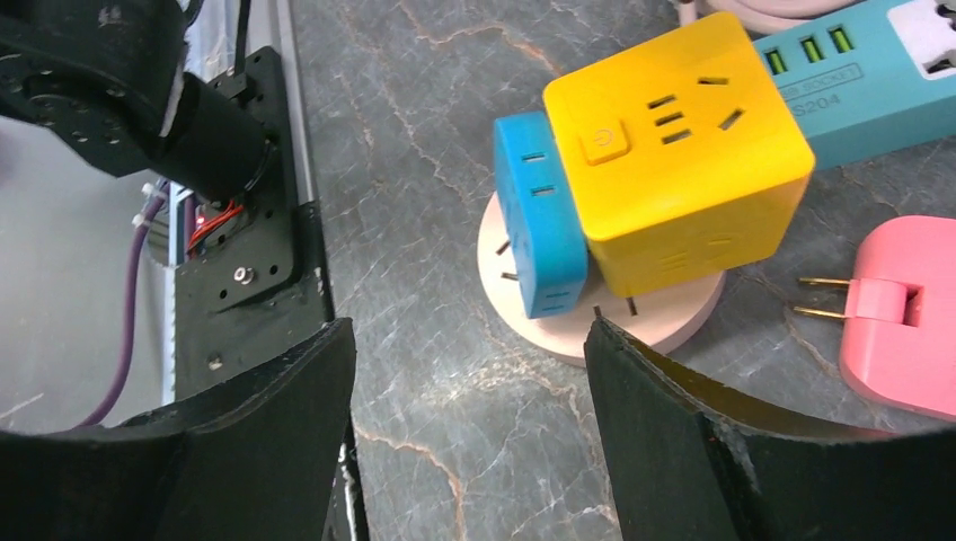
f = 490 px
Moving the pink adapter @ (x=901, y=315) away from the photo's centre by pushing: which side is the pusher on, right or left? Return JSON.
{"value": "left"}

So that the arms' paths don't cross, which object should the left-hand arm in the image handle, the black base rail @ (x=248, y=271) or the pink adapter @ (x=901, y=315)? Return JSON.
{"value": "the black base rail"}

